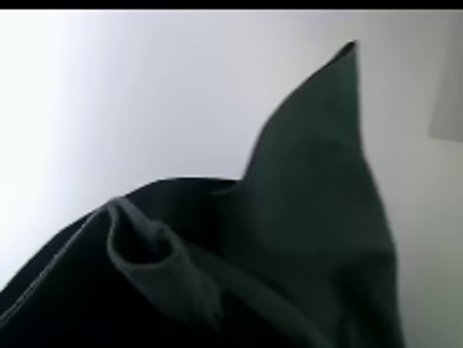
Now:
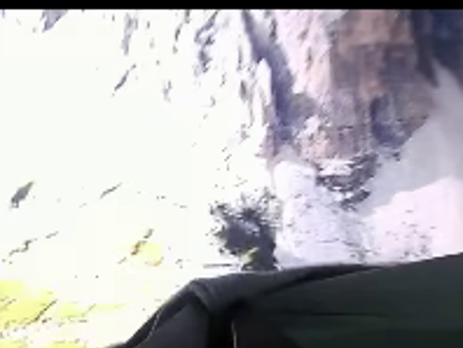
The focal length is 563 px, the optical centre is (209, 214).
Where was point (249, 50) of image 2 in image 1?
out of view
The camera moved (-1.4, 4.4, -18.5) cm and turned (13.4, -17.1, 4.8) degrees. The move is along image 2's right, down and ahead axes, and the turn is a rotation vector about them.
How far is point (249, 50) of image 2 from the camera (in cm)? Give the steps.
Same point in image 1: out of view, so can't triangulate
Depth ~ 39.4 cm
